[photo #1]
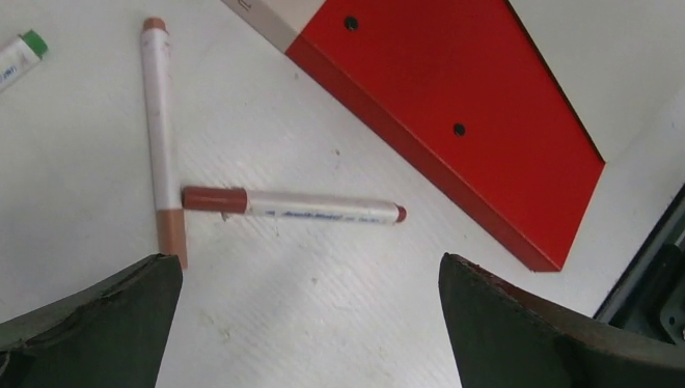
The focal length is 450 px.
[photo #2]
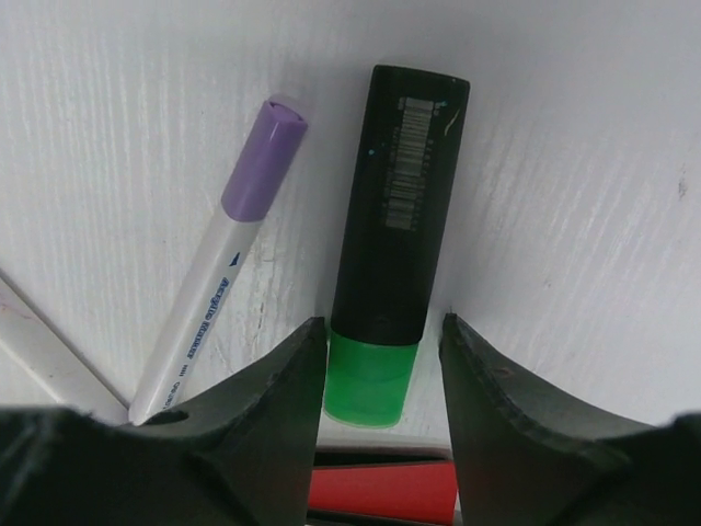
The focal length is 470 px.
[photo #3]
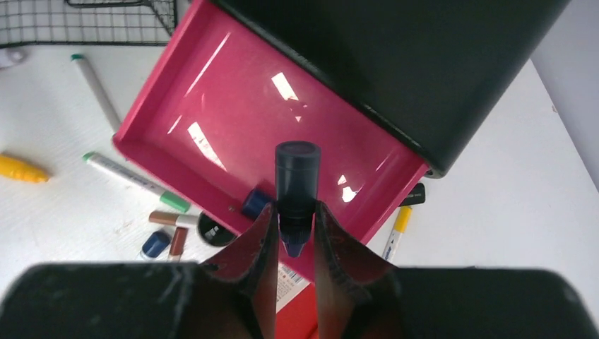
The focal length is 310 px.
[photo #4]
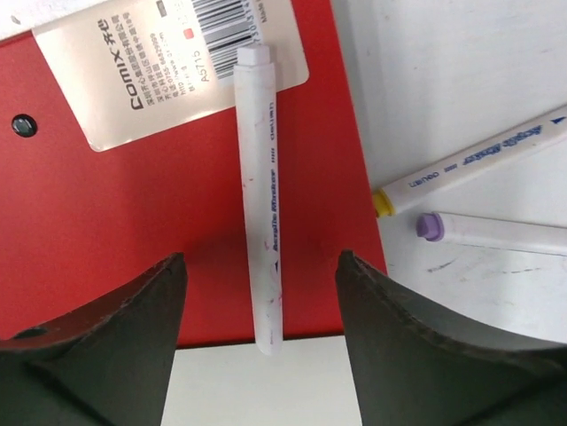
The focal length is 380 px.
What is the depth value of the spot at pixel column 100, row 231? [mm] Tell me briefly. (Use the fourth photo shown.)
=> The depth is 144 millimetres.
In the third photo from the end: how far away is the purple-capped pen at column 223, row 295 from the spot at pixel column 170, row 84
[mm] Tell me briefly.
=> Around 59 millimetres, point to point.
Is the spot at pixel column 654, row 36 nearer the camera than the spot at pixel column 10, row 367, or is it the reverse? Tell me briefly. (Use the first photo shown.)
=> The spot at pixel column 10, row 367 is nearer.
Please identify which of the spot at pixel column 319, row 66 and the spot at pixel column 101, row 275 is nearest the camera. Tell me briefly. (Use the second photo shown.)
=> The spot at pixel column 319, row 66, it seems.
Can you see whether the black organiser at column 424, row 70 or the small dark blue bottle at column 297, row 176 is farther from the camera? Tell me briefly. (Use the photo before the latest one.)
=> The black organiser is more distant.
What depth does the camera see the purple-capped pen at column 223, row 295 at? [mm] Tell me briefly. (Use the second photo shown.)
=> I'd say 145 millimetres.
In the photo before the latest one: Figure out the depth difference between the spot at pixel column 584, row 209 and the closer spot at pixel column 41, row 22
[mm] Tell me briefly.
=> by 50 millimetres
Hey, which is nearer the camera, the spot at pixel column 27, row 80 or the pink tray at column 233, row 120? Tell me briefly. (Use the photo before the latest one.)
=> The pink tray at column 233, row 120 is in front.
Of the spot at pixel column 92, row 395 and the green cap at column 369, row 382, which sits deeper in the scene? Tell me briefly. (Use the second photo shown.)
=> I'd go with the spot at pixel column 92, row 395.
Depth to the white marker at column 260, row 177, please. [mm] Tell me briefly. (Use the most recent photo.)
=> About 136 millimetres.
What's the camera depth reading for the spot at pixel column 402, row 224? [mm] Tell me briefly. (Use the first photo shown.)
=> Approximately 272 millimetres.
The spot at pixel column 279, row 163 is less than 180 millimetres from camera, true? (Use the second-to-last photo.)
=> Yes.
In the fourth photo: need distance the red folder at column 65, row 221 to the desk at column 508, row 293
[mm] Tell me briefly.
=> Straight line: 204 millimetres.
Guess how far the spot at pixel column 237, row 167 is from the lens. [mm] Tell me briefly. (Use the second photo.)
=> Estimated at 126 millimetres.
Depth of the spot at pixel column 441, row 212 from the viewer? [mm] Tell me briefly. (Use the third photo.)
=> It's roughly 359 millimetres from the lens.
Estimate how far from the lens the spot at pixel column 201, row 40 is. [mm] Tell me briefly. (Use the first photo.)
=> Estimated at 231 millimetres.
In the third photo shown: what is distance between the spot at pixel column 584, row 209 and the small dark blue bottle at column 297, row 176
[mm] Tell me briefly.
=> Best guess: 423 millimetres.
